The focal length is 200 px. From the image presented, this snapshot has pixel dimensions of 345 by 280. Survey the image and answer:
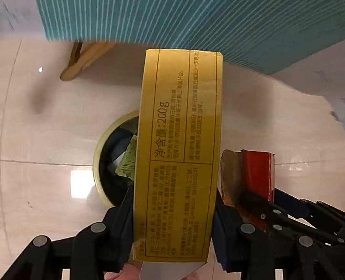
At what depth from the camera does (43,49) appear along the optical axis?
546 millimetres

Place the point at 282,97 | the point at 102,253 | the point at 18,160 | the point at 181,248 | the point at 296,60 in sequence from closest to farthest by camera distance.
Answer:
the point at 102,253 < the point at 181,248 < the point at 296,60 < the point at 18,160 < the point at 282,97

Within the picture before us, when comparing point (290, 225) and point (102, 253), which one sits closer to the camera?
point (102, 253)

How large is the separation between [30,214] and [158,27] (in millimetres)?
665

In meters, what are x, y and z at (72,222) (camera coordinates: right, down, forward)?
(-0.320, 0.262, 0.537)

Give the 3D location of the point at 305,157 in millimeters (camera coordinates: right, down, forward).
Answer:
(721, 92, 907)

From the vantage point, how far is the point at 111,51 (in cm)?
63.1

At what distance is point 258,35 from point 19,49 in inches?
30.59

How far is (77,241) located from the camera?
0.214ft

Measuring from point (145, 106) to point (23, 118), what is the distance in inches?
24.87

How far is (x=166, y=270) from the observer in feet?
0.45

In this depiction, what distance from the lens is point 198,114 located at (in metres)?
0.10

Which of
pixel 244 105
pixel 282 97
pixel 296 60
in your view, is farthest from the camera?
pixel 282 97

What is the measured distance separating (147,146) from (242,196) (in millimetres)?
118

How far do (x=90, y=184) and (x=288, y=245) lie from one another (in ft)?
1.96

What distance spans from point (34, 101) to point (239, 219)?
675 millimetres

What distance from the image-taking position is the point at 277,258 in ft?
0.20

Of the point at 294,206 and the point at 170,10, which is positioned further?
the point at 294,206

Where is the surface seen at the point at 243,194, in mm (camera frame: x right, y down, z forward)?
(66, 50, 171)

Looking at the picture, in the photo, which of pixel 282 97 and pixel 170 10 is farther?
pixel 282 97

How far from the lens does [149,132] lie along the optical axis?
0.312 ft

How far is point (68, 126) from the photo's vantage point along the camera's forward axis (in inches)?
22.20

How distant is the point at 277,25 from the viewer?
113 mm
